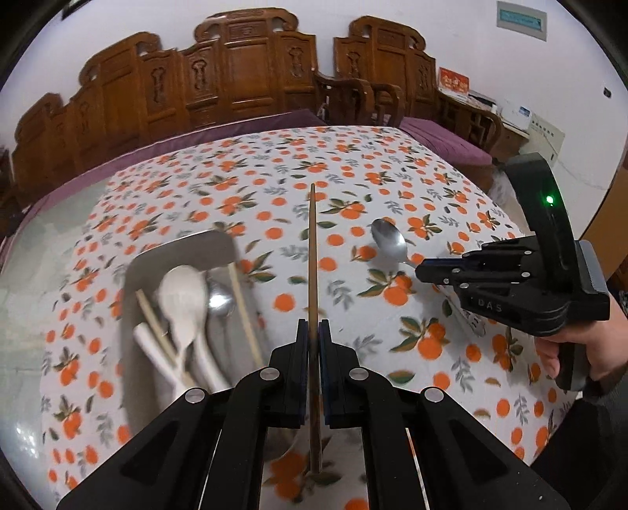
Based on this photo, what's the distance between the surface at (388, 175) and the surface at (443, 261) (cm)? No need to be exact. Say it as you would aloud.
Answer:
twenty-seven centimetres
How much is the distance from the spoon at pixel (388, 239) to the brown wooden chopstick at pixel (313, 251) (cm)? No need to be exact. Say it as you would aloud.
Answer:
ten centimetres
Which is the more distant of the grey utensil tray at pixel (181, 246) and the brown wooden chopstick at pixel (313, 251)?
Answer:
the grey utensil tray
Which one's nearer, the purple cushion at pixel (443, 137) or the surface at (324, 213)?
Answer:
the surface at (324, 213)
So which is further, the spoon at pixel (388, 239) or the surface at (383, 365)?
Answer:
the spoon at pixel (388, 239)
